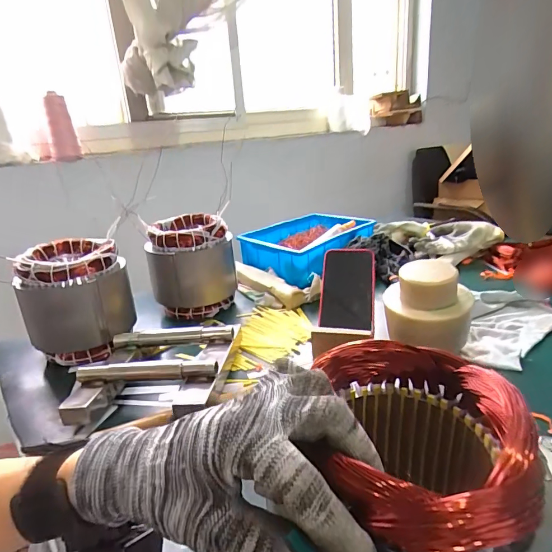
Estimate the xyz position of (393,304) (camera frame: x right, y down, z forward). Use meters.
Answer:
(0.162, 0.040, 0.552)

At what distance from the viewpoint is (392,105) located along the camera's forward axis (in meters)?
1.83

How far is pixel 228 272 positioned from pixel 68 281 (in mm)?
326

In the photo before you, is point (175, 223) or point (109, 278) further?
point (175, 223)

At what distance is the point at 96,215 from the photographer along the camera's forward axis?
0.99m

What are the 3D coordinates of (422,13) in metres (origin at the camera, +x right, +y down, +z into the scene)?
(0.703, -1.259, 1.921)

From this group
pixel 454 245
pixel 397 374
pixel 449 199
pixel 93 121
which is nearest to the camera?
pixel 397 374

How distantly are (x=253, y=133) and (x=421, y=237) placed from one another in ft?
2.55

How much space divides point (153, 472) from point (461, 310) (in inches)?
16.92

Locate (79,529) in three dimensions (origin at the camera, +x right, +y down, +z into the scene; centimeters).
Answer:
(-11.2, 14.5, 22.8)

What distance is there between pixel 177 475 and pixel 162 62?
1.16m

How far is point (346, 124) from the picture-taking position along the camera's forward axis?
171.3cm

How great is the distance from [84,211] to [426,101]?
5.200 ft

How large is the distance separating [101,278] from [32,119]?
68.1cm

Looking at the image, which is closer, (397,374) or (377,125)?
(397,374)

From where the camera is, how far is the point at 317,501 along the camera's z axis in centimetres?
16.5

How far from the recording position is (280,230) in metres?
0.97

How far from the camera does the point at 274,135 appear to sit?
151.5cm

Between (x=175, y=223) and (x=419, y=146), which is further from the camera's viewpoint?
(x=419, y=146)

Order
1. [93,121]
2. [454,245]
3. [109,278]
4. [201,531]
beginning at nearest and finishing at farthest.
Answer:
[201,531], [109,278], [454,245], [93,121]

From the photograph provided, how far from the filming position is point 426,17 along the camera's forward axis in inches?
76.07

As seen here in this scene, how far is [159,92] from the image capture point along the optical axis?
41.63 inches

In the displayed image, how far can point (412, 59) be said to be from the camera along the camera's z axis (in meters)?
1.98
